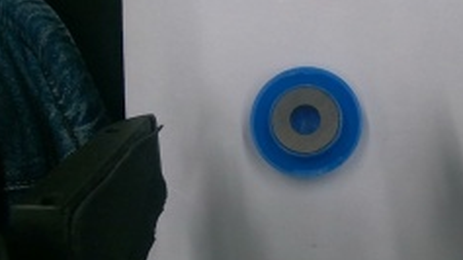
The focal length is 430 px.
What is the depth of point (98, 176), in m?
0.069
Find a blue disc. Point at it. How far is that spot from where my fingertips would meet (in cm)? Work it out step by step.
Where the fingertips would meet: pixel (325, 142), depth ≈ 11.2 cm
Blue disc: pixel (305, 118), depth ≈ 11.0 cm
Ahead = object depth - fingertip depth = 11.0 - 11.2 = -0.2 cm
Right of the fingertips ≈ -0.5 cm
Down from the fingertips ≈ -0.6 cm
Straight-line distance = √(ahead² + right² + down²) = √((-0.2)² + (-0.5)² + (-0.6)²) = 0.8 cm
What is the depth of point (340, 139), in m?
0.108
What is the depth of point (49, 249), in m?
0.060
